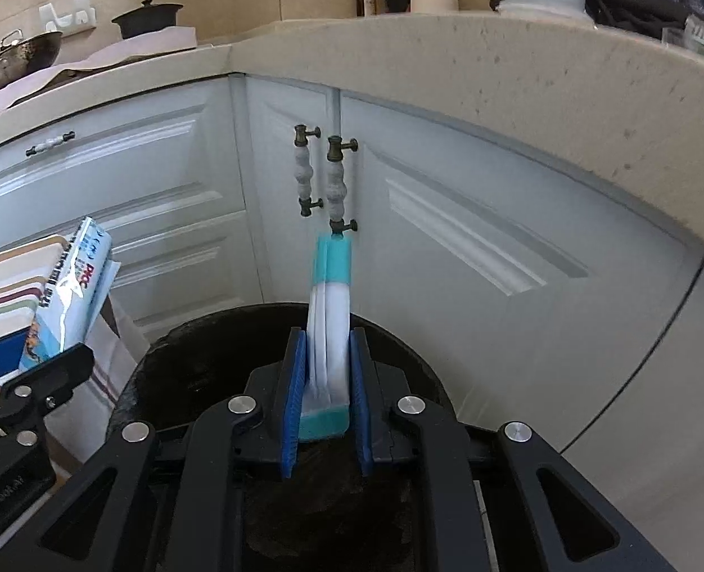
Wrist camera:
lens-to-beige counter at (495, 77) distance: 13.1 cm
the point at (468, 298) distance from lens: 25.9 cm
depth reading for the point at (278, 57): 34.8 cm
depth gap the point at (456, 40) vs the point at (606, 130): 4.2 cm
